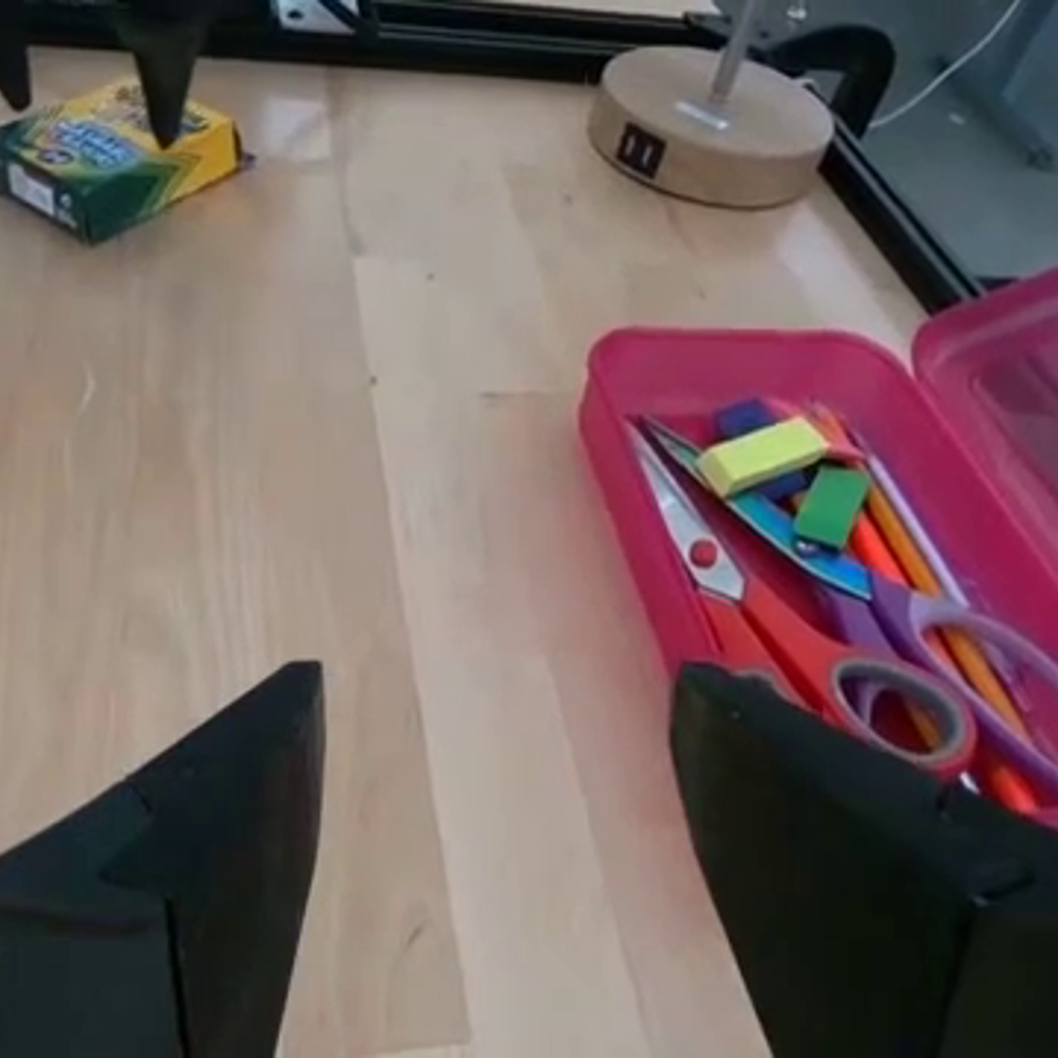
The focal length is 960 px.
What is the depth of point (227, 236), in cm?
46.0
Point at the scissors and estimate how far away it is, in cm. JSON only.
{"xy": [886, 615], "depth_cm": 32.8}
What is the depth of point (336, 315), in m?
0.431
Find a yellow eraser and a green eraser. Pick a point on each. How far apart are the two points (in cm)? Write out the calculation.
Yellow eraser: pixel (789, 445), depth ≈ 37.4 cm
Green eraser: pixel (841, 486), depth ≈ 36.7 cm
Difference across the image ≈ 2.4 cm
Depth difference = 37.4 − 36.7 = 0.7 cm
Straight-line distance = √(difference across the image² + depth difference²) = √(2.4² + 0.7²) = 2.5 cm
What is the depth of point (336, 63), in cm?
59.6
